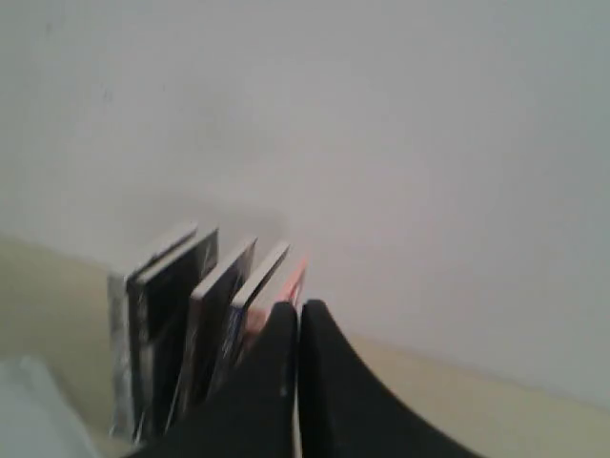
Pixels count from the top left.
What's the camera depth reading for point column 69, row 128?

29.8 in

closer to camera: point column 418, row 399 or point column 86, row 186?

point column 418, row 399

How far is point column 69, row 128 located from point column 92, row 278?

9.7 in

